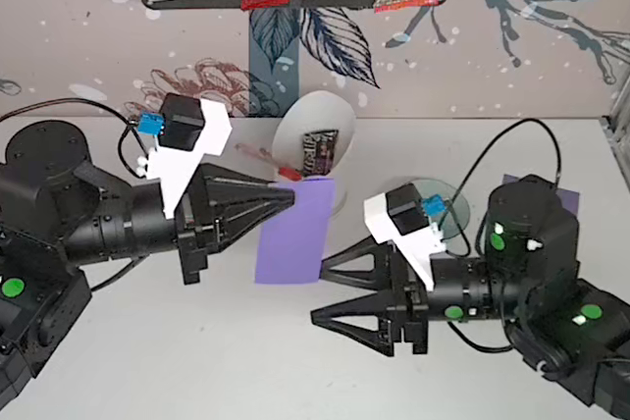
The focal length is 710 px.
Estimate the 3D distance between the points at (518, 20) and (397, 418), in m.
0.665
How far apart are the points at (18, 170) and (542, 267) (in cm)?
40.7
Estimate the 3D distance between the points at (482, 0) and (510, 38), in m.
0.103
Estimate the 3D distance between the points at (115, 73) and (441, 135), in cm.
56.0
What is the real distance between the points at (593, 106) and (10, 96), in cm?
102.0
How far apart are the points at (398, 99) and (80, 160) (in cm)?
85.5
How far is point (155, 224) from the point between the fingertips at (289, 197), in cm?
11.6
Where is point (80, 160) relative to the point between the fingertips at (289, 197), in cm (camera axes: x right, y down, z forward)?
-15.1, -2.8, -10.2
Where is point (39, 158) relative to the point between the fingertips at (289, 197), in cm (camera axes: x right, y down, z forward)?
-18.0, -2.9, -10.0
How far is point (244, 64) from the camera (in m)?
1.205
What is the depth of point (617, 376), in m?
0.534
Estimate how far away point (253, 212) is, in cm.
59.7
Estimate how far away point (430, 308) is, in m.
0.631
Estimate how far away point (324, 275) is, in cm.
69.6
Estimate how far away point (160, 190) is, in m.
0.565
